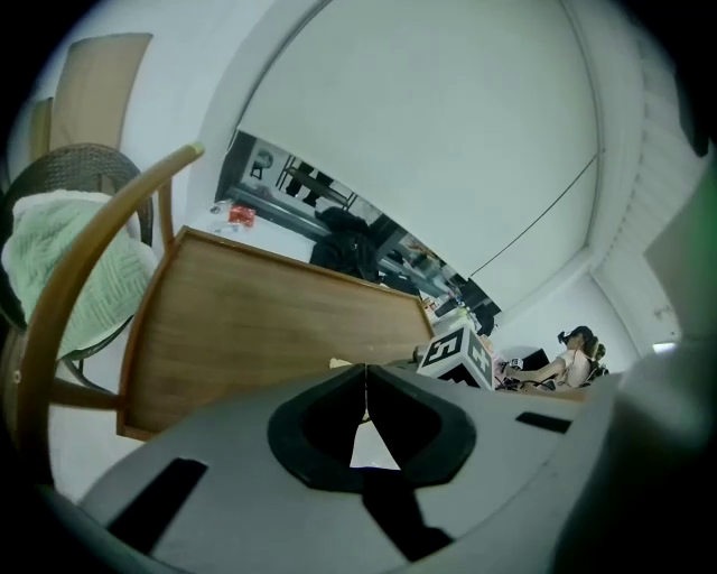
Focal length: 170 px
(1) I want the one farther from the camera, pixel x=439, y=277 or pixel x=373, y=243.
Solution: pixel x=439, y=277
(2) whether pixel x=398, y=240 is farther from the viewer than pixel x=519, y=290
Solution: No
(3) Which is the far one, pixel x=283, y=144 or pixel x=450, y=203?
Solution: pixel x=450, y=203
(4) For the log: distance between pixel x=373, y=243 and pixel x=398, y=240, in centimeters? Number only.
Solution: 15.2
(5) Give me the range from the camera to pixel x=449, y=169. Report lengths in centimeters. Number only.
Solution: 65.8
(6) Give the 3D distance separating pixel x=519, y=290 and pixel x=449, y=169. Report lengths in centimeters. Number only.
Solution: 218.2
